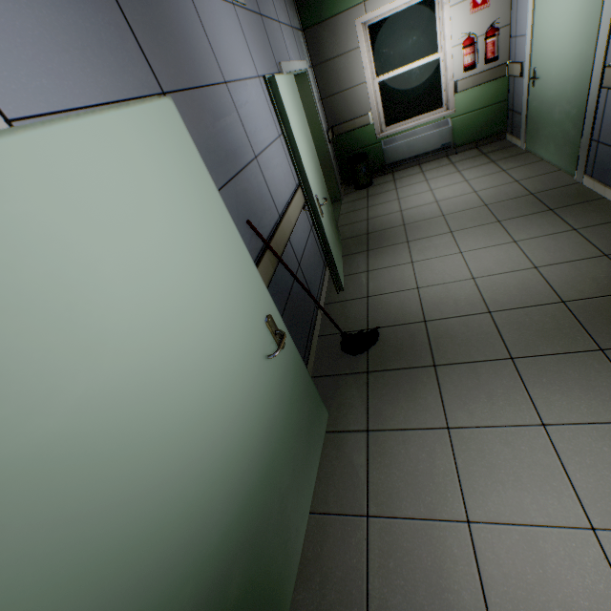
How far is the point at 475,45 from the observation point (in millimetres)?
4785

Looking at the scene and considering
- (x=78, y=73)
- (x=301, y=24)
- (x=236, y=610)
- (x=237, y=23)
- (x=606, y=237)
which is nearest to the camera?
(x=78, y=73)

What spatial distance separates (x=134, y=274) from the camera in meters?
0.89

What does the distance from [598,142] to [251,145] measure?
3587 millimetres

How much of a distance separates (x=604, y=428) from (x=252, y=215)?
7.83 feet

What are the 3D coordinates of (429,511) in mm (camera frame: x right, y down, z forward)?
(648, 1078, 1601)

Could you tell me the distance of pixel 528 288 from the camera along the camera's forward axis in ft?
8.40

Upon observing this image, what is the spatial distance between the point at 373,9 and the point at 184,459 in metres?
6.46

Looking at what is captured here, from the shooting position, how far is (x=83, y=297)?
0.76 metres

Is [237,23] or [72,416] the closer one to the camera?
[72,416]

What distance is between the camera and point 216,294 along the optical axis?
122cm

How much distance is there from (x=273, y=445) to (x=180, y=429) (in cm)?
62

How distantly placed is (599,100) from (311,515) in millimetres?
4547

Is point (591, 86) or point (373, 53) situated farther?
point (373, 53)

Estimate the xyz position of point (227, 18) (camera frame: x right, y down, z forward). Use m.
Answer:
(-0.58, -2.13, 2.27)

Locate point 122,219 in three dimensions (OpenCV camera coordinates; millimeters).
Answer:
(-525, -248, 878)

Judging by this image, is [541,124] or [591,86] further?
[541,124]

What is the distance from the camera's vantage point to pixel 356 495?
177 centimetres

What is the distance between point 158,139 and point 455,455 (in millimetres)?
2105

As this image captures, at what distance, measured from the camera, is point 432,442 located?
186cm

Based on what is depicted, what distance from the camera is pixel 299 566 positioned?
1602mm

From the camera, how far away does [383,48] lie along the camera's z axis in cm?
511

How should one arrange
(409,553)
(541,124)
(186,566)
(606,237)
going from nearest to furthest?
(186,566)
(409,553)
(606,237)
(541,124)
